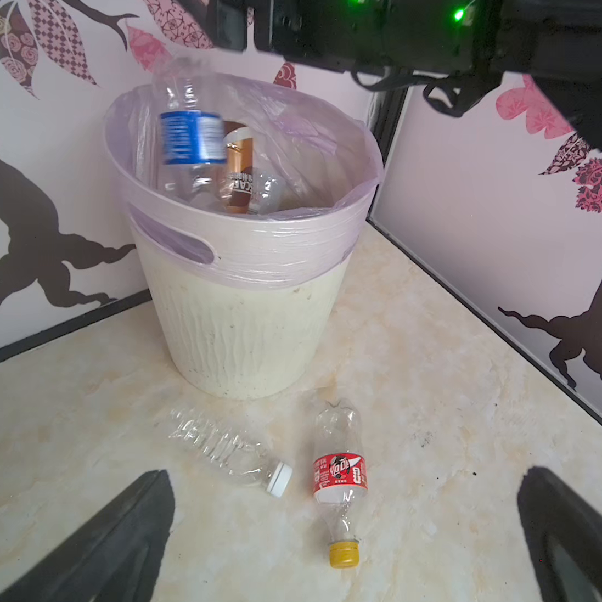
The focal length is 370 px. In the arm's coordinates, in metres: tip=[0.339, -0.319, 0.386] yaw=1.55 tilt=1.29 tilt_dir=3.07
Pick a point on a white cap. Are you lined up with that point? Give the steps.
White cap: pixel (280, 479)
Where the gripper would land if lowered vertically: below the picture
Gap right in the picture ≈ -0.003 m
Gap up in the picture ≈ 0.128 m
Picture right, in the arm's axes = (cos(yaw), sin(yaw)) = (cos(1.55), sin(1.55)) = (0.021, 1.000)
Picture up, in the arm's axes = (-sin(yaw), cos(yaw)) = (-1.000, 0.021)
Move = gap right · picture right + gap up · picture up = -0.003 · (0.021, 1.000) + 0.128 · (-1.000, 0.021) = (-0.128, 0.000) m
Target = tip + move = (0.339, -0.319) + (-0.128, 0.000) = (0.211, -0.319) m
Distance to move = √((-0.128)² + 0.000²) = 0.128 m
Lined up (within 0.02 m)? 0.128 ≥ 0.02, so no
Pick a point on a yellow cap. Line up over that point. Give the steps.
Yellow cap: pixel (345, 555)
Where the gripper would land if lowered vertically: below the picture
Gap right in the picture ≈ 0.069 m
Gap up in the picture ≈ 0.061 m
Picture right, in the arm's axes = (cos(yaw), sin(yaw)) = (cos(1.55), sin(1.55)) = (0.021, 1.000)
Picture up, in the arm's axes = (-sin(yaw), cos(yaw)) = (-1.000, 0.021)
Move = gap right · picture right + gap up · picture up = 0.069 · (0.021, 1.000) + 0.061 · (-1.000, 0.021) = (-0.060, 0.070) m
Target = tip + move = (0.339, -0.319) + (-0.060, 0.070) = (0.279, -0.249) m
Distance to move = √((-0.060)² + 0.070²) = 0.092 m
Lined up to begin with (within 0.02 m)? 0.092 ≥ 0.02, so no
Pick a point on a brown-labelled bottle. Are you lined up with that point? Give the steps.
Brown-labelled bottle: pixel (240, 179)
Where the gripper would land if lowered vertically: below the picture
Gap right in the picture ≈ -0.095 m
Gap up in the picture ≈ 0.367 m
Picture right, in the arm's axes = (cos(yaw), sin(yaw)) = (cos(1.55), sin(1.55)) = (0.021, 1.000)
Picture up, in the arm's axes = (-sin(yaw), cos(yaw)) = (-1.000, 0.021)
Move = gap right · picture right + gap up · picture up = -0.095 · (0.021, 1.000) + 0.367 · (-1.000, 0.021) = (-0.369, -0.087) m
Target = tip + move = (0.339, -0.319) + (-0.369, -0.087) = (-0.030, -0.406) m
Distance to move = √((-0.369)² + (-0.087)²) = 0.379 m
Lined up (within 0.02 m)? 0.379 ≥ 0.02, so no
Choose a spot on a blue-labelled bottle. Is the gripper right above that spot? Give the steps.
Blue-labelled bottle: pixel (189, 139)
Where the gripper would land if lowered vertically: below the picture
Gap right in the picture ≈ -0.125 m
Gap up in the picture ≈ 0.289 m
Picture right, in the arm's axes = (cos(yaw), sin(yaw)) = (cos(1.55), sin(1.55)) = (0.021, 1.000)
Picture up, in the arm's axes = (-sin(yaw), cos(yaw)) = (-1.000, 0.021)
Move = gap right · picture right + gap up · picture up = -0.125 · (0.021, 1.000) + 0.289 · (-1.000, 0.021) = (-0.292, -0.119) m
Target = tip + move = (0.339, -0.319) + (-0.292, -0.119) = (0.047, -0.438) m
Distance to move = √((-0.292)² + (-0.119)²) = 0.315 m
Lined up (within 0.02 m)? 0.315 ≥ 0.02, so no
